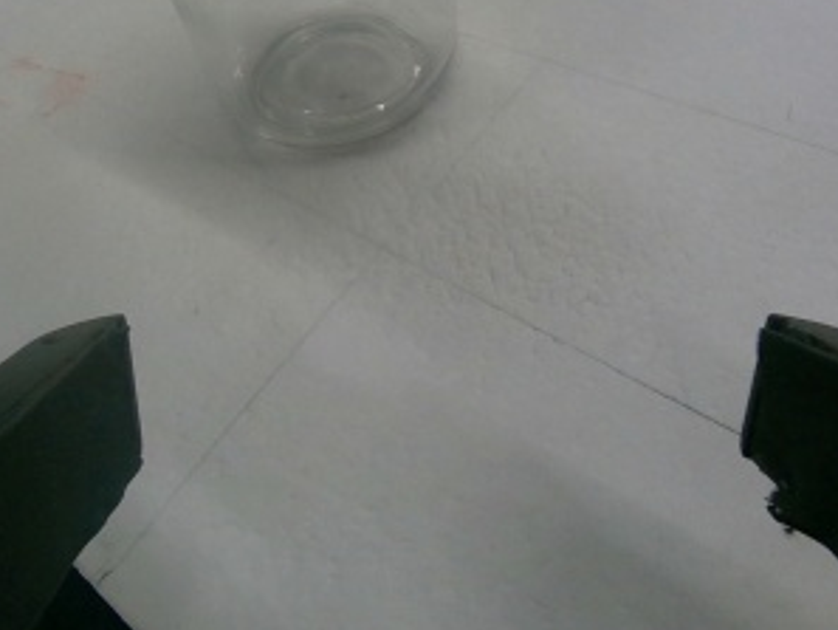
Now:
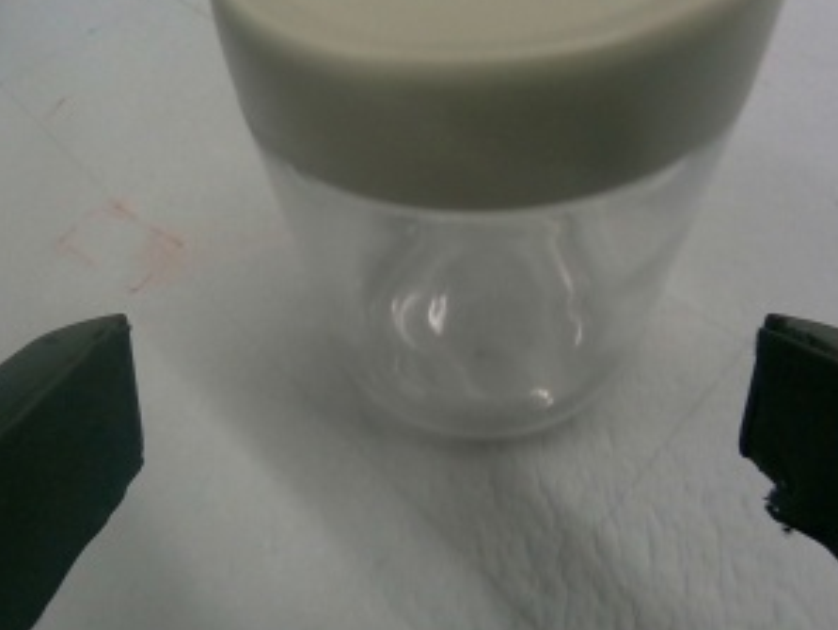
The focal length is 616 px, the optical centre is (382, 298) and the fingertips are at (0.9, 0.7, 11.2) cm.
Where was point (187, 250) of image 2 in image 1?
[90, 80]
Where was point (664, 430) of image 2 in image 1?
[482, 122]
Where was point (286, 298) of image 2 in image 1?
[179, 95]
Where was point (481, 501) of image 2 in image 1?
[347, 189]
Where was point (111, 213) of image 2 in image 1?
[18, 67]
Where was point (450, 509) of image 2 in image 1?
[323, 198]
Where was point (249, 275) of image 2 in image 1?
[146, 86]
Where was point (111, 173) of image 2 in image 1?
[13, 41]
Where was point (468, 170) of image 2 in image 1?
out of view
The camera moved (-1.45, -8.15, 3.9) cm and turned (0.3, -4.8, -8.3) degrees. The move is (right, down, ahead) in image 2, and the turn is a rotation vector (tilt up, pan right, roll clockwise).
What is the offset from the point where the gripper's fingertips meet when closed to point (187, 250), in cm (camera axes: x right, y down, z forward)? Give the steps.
Match in image 1: (90, 80)
Lens distortion: small
With the camera's turn undone = (90, 80) rotated by (-0.3, 4.8, 8.3) degrees = (184, 56)
Disparity in y = 56 - 250 = -194 px
Pixels from centre = 56 - 298 = -242 px
Depth = (focal length × move down - pixels from centre × move ahead) / disparity = (616 × (-8.15) - (-242) × 3.9) / (-194) = (-5020.4 - (-943.8)) / (-194) = -4076.6 / (-194) = 21.0 cm
Right of the camera = (x - centre x) × depth / focal length = (187 - 382) × 21.0 / 616 = -6.6 cm
Down from the camera = (y - centre y) × depth / focal length = (250 - 298) × 21.0 / 616 = -1.6 cm
From the fingertips = (right, down, depth) - fingertips = (-6.6, -1.6, 21.0) - (0.9, 0.7, 11.2) = (-7.5, -2.3, 9.8) cm
Would closing now pinch that exact spot? no
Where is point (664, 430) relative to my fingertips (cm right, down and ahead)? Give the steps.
Match in image 1: (482, 122)
Lens distortion: small
With the camera's turn undone = (482, 122) rotated by (-0.3, 4.8, 8.3) degrees = (560, 142)
Disparity in y = 142 - 430 = -288 px
Pixels from centre = 142 - 298 = -156 px
Depth = (focal length × move down - pixels from centre × move ahead) / disparity = (616 × (-8.15) - (-156) × 3.9) / (-288) = (-5020.4 - (-608.4)) / (-288) = -4412 / (-288) = 15.3 cm
Right of the camera = (x - centre x) × depth / focal length = (664 - 382) × 15.3 / 616 = 7.0 cm
Down from the camera = (y - centre y) × depth / focal length = (430 - 298) × 15.3 / 616 = 3.3 cm
From the fingertips = (right, down, depth) - fingertips = (7.0, 3.3, 15.3) - (0.9, 0.7, 11.2) = (6.1, 2.6, 4.1) cm
Would closing now pinch that exact spot? no
